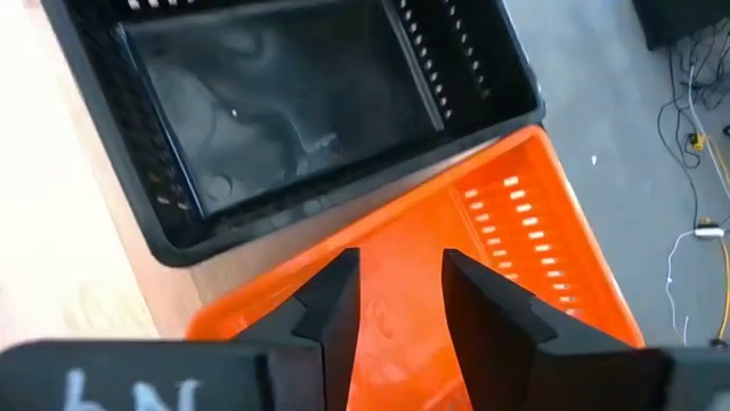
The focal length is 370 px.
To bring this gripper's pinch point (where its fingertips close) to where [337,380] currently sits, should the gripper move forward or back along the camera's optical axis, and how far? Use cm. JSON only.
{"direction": "back", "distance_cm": 3.2}

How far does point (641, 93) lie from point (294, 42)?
1891 millimetres

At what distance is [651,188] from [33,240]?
1.936 meters

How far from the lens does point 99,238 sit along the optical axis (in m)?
0.270

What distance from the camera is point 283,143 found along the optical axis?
328mm

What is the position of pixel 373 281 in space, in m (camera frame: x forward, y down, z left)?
(0.336, 0.068, -0.010)

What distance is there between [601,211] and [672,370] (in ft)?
5.310

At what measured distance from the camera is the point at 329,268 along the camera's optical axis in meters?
0.090

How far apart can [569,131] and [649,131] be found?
0.513 meters

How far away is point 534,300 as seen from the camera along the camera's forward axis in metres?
0.073

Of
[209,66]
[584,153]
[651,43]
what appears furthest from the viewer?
[651,43]

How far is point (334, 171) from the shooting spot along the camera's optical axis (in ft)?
1.116

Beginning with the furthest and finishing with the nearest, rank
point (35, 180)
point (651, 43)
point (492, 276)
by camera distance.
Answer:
point (651, 43) → point (35, 180) → point (492, 276)

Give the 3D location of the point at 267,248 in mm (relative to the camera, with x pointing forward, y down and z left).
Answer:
(320, 37, 81)

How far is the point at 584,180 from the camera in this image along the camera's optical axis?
139.0cm

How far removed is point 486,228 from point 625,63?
1.792 metres

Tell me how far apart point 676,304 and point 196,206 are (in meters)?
1.854

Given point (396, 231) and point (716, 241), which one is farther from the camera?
point (716, 241)

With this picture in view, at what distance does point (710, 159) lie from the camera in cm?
172.9

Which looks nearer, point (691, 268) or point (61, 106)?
point (61, 106)

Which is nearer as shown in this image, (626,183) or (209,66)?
(209,66)

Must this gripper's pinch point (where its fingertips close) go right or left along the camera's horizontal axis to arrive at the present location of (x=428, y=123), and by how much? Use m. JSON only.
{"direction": "right", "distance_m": 0.059}

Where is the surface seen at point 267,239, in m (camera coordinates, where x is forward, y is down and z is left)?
(0.321, 0.029, 0.082)

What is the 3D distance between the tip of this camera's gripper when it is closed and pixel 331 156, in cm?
24.4

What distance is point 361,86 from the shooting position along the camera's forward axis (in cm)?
36.7

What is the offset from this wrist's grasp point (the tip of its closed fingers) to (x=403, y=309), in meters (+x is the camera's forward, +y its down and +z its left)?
(0.234, 0.078, -0.028)

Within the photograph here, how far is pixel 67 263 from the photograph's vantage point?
260 mm
